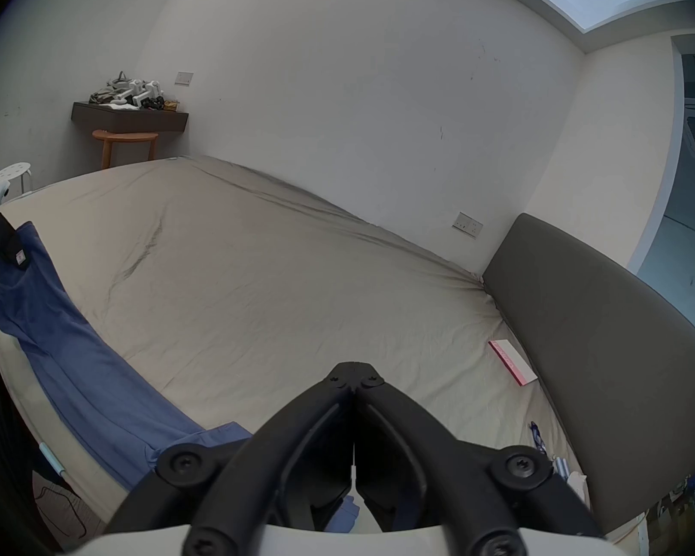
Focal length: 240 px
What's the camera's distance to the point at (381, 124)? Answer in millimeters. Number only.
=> 1130
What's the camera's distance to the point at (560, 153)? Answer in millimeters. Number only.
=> 923
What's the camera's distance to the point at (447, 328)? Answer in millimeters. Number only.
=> 750
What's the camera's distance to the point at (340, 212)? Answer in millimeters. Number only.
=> 1329
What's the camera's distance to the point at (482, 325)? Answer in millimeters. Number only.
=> 865
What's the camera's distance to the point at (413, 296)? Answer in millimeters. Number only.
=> 846
